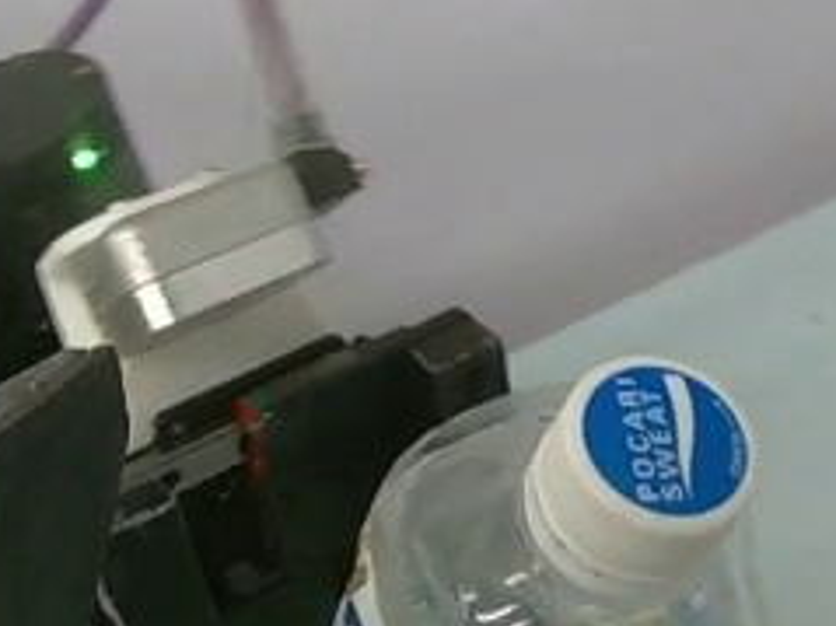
Operator: If this photo were printed mirror-reversed across a two-page spread, which page would the white cap located at 638,477 be on, left or right?
Robot: left
Operator: To drop the white cap located at 638,477 out of the shot soonest, which way should the camera pan, right or left?
Robot: left
